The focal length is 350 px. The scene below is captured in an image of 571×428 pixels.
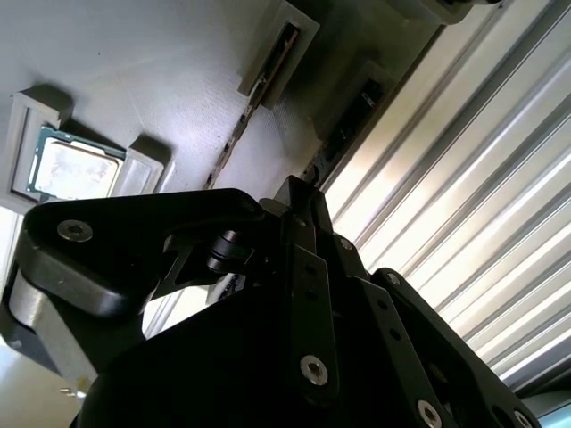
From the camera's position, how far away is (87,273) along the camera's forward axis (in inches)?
2.61

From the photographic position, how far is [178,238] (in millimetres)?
91

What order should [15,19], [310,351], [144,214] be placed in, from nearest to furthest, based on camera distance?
[310,351], [144,214], [15,19]

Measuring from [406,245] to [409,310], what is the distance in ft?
0.370

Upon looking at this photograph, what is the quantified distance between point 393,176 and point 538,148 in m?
0.073

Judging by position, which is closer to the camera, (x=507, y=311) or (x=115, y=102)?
(x=115, y=102)

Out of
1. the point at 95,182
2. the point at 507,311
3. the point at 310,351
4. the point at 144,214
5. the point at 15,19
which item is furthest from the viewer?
the point at 507,311

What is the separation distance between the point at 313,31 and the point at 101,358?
0.376 ft

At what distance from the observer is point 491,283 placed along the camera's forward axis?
224 millimetres

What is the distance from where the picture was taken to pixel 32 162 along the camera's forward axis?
160 millimetres

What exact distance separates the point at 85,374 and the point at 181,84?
0.412 ft

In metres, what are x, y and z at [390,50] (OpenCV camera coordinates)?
(0.045, -0.069, 0.148)

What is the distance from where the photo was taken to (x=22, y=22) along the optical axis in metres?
0.139

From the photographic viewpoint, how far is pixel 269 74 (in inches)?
5.03

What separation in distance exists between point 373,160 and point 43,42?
15.5 cm

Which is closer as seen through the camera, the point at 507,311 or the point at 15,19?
the point at 15,19

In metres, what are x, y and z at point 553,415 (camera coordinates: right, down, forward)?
(0.189, 0.142, 0.246)

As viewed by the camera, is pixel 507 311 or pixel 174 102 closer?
pixel 174 102

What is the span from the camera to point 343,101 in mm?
139

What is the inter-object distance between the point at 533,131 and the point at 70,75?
0.216m

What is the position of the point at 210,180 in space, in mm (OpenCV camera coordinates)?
(-37, -16, 177)

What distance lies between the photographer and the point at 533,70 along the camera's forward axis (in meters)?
0.157

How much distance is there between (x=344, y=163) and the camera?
0.180 m
